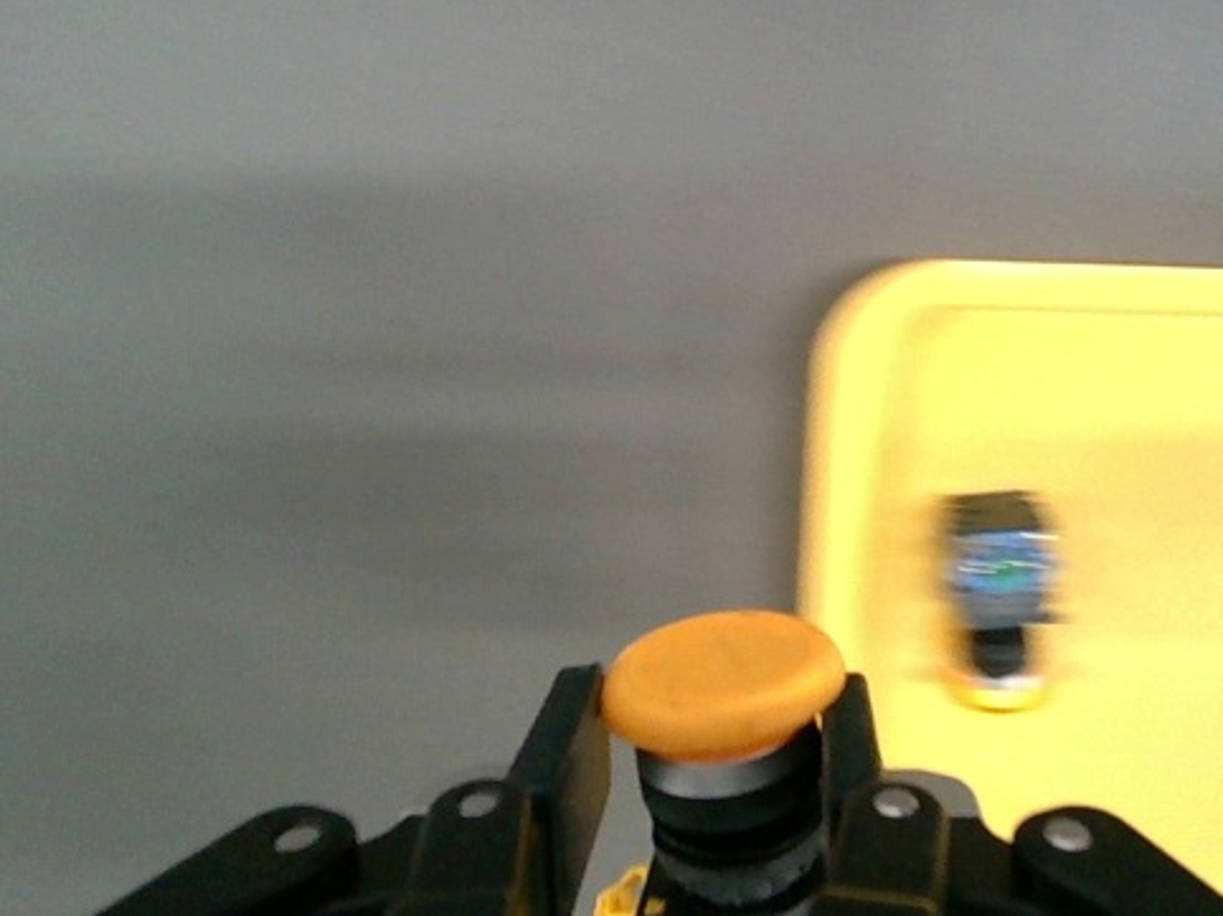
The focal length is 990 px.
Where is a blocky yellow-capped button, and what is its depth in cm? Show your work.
Position in the image: (711, 688)
Edge pixels: (605, 685), (841, 685)
Apparent size = 841 - 605 = 236 px
True size ~ 3.5 cm
Depth = focal length * true size / apparent size = 990 * 3.5 / 236 = 14.7 cm
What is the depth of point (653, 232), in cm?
32.7
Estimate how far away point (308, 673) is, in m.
0.392
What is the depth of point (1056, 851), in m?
0.106
